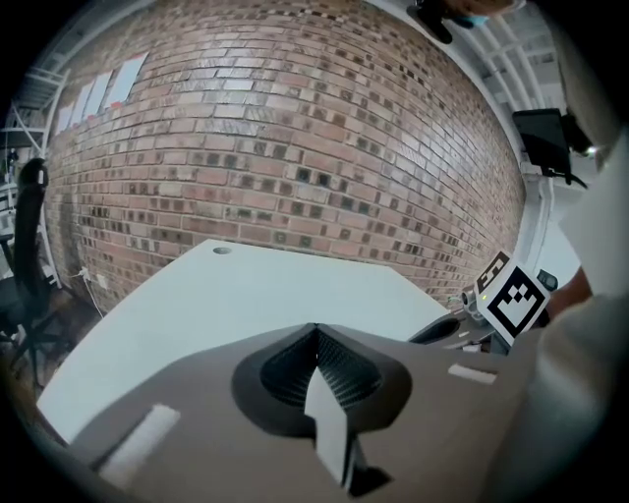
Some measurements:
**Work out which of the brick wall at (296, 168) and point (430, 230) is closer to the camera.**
brick wall at (296, 168)

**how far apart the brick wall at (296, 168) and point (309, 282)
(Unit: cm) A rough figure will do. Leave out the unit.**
38

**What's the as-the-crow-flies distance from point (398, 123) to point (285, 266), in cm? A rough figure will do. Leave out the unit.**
75

